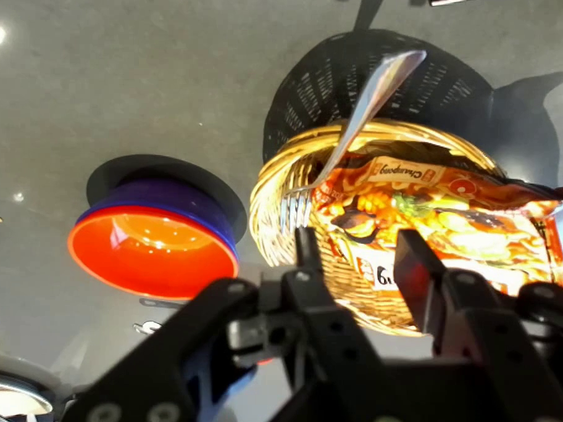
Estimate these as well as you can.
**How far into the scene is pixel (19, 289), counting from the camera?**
About 22.3 in

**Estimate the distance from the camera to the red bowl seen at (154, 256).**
About 16.9 in

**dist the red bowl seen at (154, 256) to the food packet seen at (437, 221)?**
About 10.7 in

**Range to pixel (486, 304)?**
About 4.5 in

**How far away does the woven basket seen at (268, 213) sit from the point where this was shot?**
About 11.7 in

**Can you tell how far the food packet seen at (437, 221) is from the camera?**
About 10.3 in

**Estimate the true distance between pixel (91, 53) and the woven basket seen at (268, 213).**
About 6.1 in

